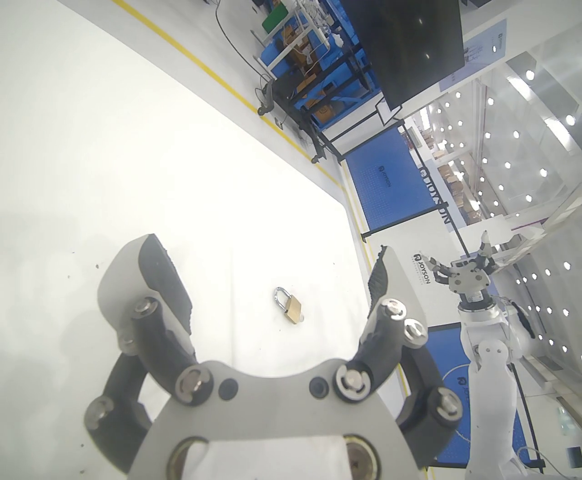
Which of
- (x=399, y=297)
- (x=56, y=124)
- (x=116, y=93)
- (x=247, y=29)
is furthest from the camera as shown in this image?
(x=247, y=29)

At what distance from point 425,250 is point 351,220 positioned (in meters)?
1.091

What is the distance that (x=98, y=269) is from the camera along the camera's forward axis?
0.221 m

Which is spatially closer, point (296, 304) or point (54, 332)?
point (54, 332)

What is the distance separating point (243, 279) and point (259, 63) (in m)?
3.337

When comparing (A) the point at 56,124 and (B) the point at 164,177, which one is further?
(B) the point at 164,177

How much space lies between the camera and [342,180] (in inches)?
148.36

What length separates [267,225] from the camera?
1.532 ft

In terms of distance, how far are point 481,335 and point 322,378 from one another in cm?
57.5

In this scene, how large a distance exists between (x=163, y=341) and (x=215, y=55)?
2.665 metres

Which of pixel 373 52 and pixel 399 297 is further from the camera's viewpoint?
pixel 373 52

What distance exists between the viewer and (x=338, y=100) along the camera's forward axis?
2.921 m

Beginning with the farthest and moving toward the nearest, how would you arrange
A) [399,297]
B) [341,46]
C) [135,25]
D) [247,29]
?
[247,29] → [341,46] → [135,25] → [399,297]

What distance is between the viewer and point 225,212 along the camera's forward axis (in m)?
0.386

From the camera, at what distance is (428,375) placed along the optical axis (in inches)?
2.81

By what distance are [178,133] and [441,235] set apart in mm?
3108

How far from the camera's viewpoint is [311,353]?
0.436 metres

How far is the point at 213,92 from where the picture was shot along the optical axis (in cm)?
175.3

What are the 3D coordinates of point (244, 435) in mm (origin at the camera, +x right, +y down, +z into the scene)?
(-9, 47, 50)

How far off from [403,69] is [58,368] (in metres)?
2.940

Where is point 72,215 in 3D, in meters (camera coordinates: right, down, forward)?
(-0.222, -0.026, 0.218)

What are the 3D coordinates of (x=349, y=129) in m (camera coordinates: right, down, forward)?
(1.015, -1.656, 3.210)

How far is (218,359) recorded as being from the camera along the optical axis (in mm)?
285
